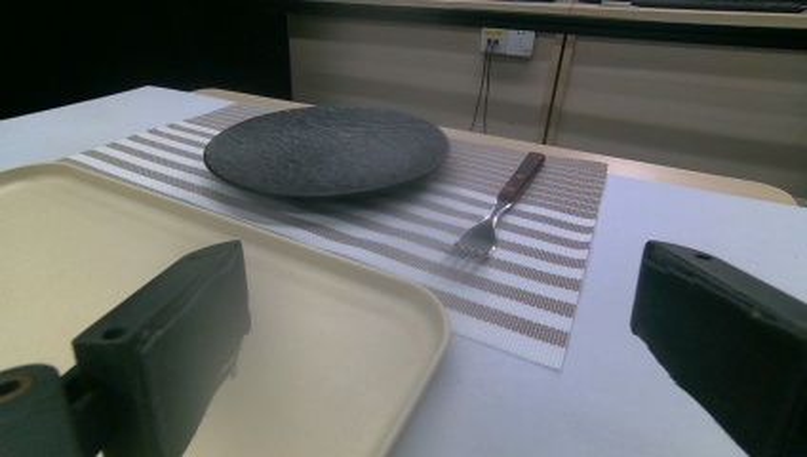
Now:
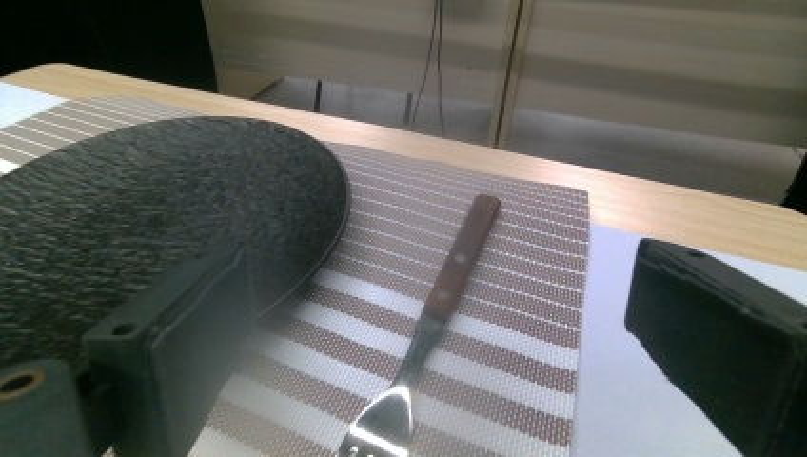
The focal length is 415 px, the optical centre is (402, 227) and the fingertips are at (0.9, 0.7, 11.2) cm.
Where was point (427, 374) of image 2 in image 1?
[502, 222]
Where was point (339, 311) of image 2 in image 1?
[445, 197]
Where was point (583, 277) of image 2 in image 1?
[600, 193]
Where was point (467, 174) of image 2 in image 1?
[520, 150]
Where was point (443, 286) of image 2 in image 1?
[510, 185]
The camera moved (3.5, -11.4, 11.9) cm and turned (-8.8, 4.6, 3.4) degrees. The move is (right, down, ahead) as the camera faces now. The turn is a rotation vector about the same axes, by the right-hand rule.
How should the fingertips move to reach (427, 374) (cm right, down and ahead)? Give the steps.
Same point in image 1: (502, 222)
Lens distortion: small
Without the rotation = (502, 222) rotated by (8.8, -4.6, -3.4) degrees = (466, 153)
Shift in y = 153 - 374 = -221 px
Pixels from centre = 153 - 227 = -74 px
Depth = (focal length × move down - pixels from centre × move ahead) / shift = (415 × (-11.4) - (-74) × 11.9) / (-221) = (-4731 - (-880.6)) / (-221) = -3850.4 / (-221) = 17.4 cm
Right of the camera = (x - centre x) × depth / focal length = (427 - 402) × 17.4 / 415 = 1.0 cm
Down from the camera = (y - centre y) × depth / focal length = (374 - 227) × 17.4 / 415 = 6.2 cm
Offset = (right, down, depth) - fingertips = (1.0, 6.2, 17.4) - (0.9, 0.7, 11.2) = (0.1, 5.5, 6.2) cm
Between the fingers? no
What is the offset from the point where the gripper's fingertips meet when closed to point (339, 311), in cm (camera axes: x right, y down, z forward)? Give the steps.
Same point in image 1: (445, 197)
Lens distortion: small
Without the rotation = (445, 197) rotated by (8.8, -4.6, -3.4) degrees = (408, 130)
Shift in y = 130 - 311 = -181 px
Pixels from centre = 130 - 227 = -97 px
Depth = (focal length × move down - pixels from centre × move ahead) / shift = (415 × (-11.4) - (-97) × 11.9) / (-181) = (-4731 - (-1154.3)) / (-181) = -3576.7 / (-181) = 19.8 cm
Right of the camera = (x - centre x) × depth / focal length = (339 - 402) × 19.8 / 415 = -3.0 cm
Down from the camera = (y - centre y) × depth / focal length = (311 - 227) × 19.8 / 415 = 4.0 cm
Offset = (right, down, depth) - fingertips = (-3.0, 4.0, 19.8) - (0.9, 0.7, 11.2) = (-3.9, 3.3, 8.6) cm
Between the fingers? no
